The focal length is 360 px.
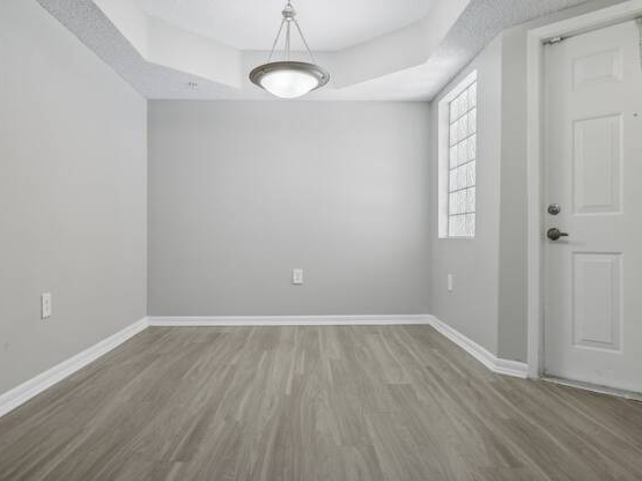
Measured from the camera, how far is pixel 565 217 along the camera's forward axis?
7.30 ft

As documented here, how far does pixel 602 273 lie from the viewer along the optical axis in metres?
2.11

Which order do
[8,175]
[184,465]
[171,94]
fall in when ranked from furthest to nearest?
[171,94] → [8,175] → [184,465]

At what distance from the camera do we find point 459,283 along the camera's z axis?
2.98 m

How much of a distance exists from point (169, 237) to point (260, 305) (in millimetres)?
1097

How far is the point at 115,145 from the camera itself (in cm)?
282

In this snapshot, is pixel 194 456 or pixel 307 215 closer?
pixel 194 456

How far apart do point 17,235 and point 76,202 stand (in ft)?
1.83

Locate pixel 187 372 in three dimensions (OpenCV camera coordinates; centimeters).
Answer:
(-84, 83, 226)

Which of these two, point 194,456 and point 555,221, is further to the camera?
point 555,221

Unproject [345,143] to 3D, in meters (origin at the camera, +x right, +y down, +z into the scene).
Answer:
(0.23, -0.94, 3.56)

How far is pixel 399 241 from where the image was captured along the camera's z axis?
3.60m

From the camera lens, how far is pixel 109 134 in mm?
2734

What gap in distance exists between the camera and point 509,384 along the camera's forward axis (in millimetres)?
2160

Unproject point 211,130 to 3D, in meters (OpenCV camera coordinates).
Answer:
(-1.06, -1.07, 3.48)

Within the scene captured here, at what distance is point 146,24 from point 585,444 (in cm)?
361

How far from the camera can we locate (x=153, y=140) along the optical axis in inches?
135

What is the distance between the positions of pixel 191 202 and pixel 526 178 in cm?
277

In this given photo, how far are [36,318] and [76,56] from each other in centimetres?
168

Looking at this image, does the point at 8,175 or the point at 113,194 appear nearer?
the point at 8,175

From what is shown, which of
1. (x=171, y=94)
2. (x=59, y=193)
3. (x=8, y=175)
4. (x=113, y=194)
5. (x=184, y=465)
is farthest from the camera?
(x=171, y=94)

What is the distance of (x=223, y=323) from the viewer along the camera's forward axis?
3.48m

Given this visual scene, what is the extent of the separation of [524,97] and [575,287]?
118 centimetres
